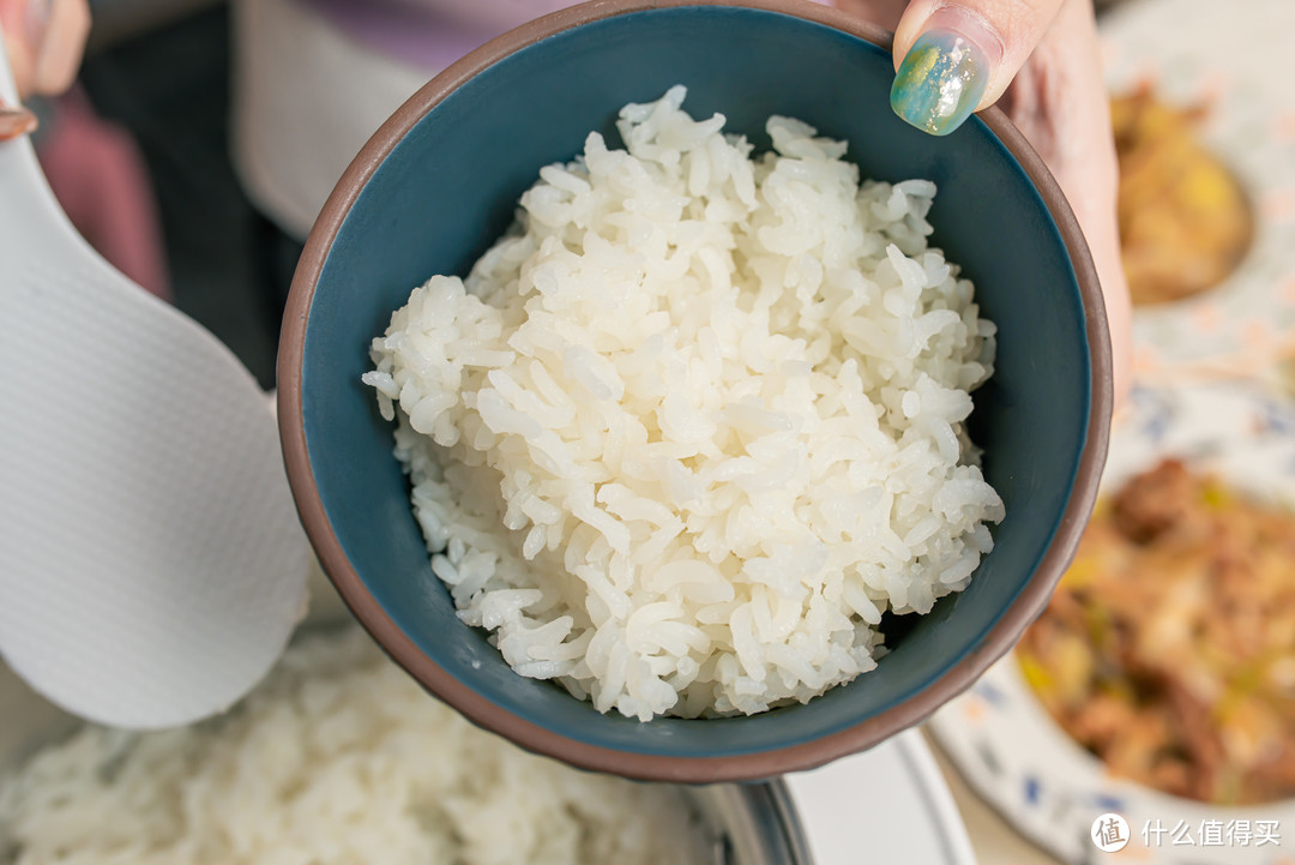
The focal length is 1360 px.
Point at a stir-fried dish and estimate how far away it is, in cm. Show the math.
Pixel: (1174, 202)
Endpoints: (1145, 88), (1197, 293)
Size in the image = √((1197 − 1145)² + (293 − 88)²) = 211 px
Actual size ≈ 6.7 cm
Distance = focal length × actual size ÷ size in the image = 1360 × 6.7 ÷ 211 = 43.2 cm
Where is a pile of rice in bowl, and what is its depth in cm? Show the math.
Pixel: (696, 419)
Endpoints: (463, 610), (934, 191)
Size in the image = √((934 − 463)² + (610 − 191)²) = 630 px
Actual size ≈ 8.3 cm
Distance = focal length × actual size ÷ size in the image = 1360 × 8.3 ÷ 630 = 17.9 cm
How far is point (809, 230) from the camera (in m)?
0.186
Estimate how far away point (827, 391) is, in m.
0.182
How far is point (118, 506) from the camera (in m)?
0.218
